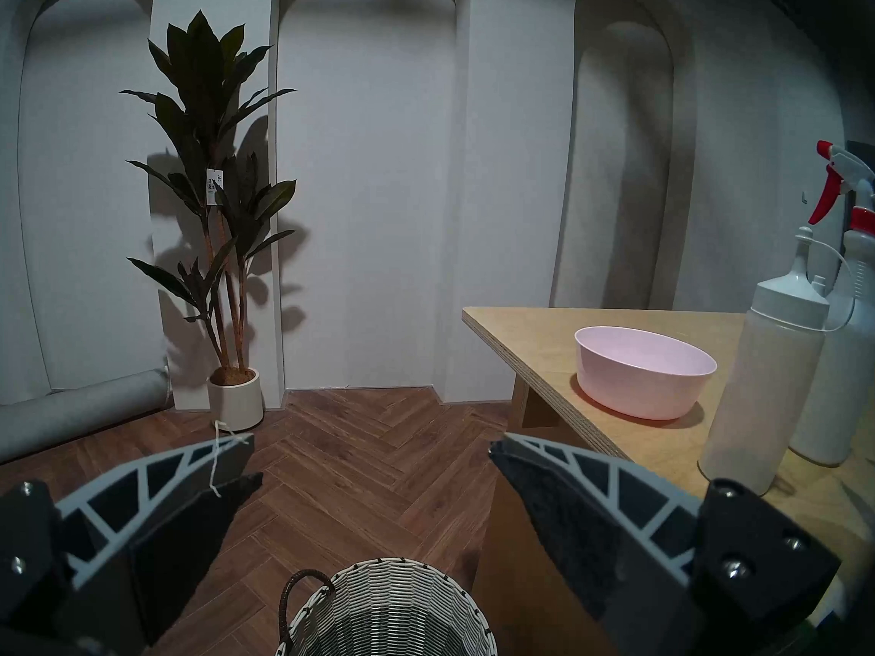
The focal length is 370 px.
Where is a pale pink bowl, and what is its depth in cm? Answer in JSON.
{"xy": [648, 375], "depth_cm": 24.9}
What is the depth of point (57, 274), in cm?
158.0
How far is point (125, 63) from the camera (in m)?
1.343
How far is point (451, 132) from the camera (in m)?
1.624
